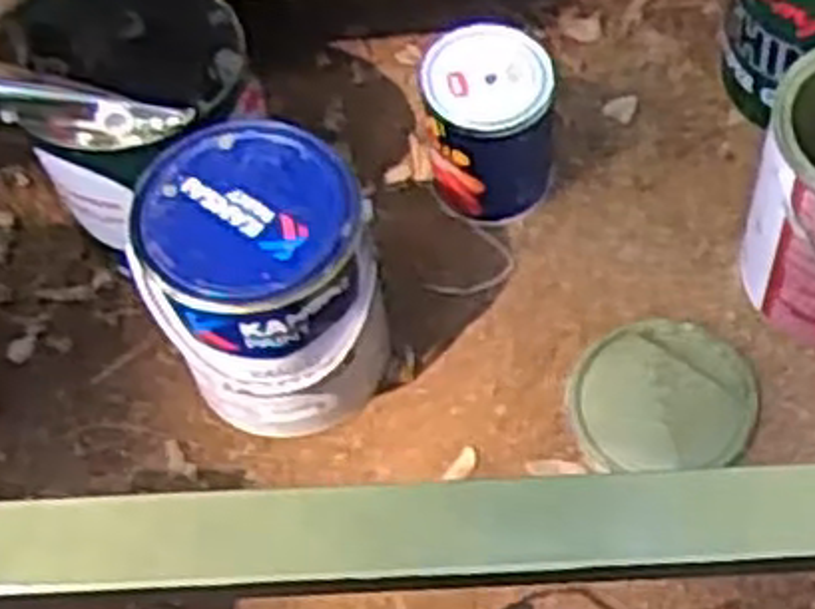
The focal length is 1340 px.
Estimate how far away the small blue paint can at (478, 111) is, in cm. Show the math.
Opposite edges: (485, 21), (485, 223)
True size ≈ 17.2 cm
Size in the image = 223 − 21 = 202 px
Distance from the camera = focal length × true size / size in the image = 1340 × 17.2 / 202 = 114.1 cm
